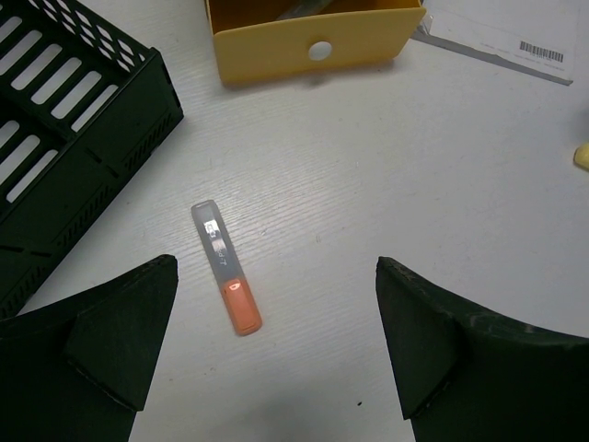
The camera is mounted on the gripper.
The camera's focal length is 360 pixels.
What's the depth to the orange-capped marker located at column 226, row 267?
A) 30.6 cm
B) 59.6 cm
A
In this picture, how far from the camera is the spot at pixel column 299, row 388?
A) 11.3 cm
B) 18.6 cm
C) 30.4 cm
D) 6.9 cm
C
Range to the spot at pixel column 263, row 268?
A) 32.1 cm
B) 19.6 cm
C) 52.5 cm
A
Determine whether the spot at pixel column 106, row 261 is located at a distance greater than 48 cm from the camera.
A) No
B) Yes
A
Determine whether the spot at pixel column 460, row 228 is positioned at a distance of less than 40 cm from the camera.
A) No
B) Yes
B
